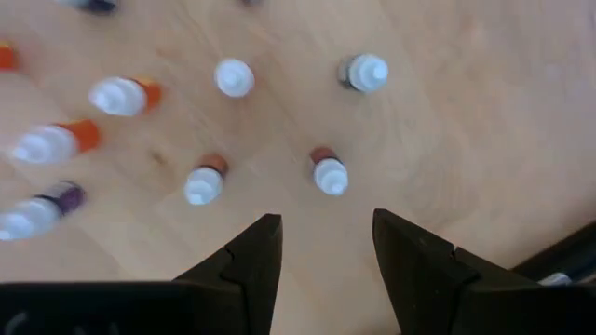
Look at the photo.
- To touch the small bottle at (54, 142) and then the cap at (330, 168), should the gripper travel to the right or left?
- Right.
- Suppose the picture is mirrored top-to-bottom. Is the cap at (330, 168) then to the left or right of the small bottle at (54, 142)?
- Right.
